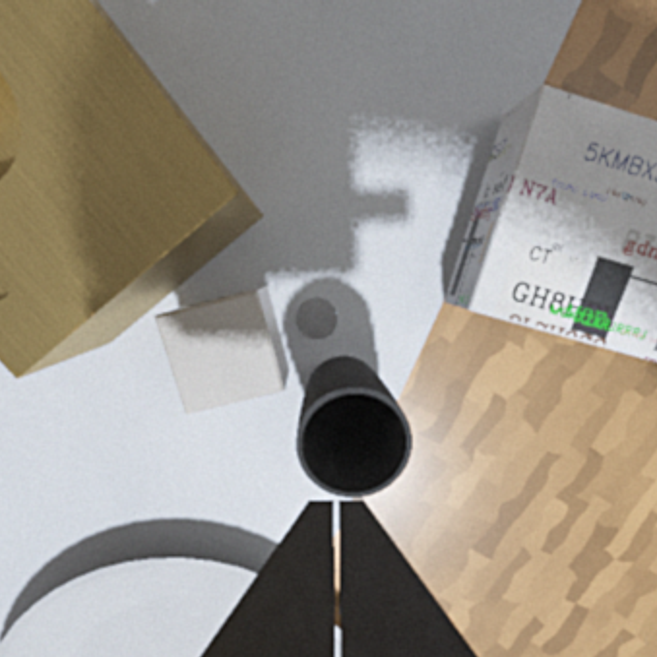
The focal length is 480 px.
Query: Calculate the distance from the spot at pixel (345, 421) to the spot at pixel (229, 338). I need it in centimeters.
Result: 7.6 cm
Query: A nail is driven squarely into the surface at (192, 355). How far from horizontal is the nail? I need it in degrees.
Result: 90 degrees
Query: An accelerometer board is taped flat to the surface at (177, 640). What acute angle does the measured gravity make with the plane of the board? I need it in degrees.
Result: 90 degrees
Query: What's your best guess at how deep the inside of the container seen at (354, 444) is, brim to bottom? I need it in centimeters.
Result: 6.6 cm
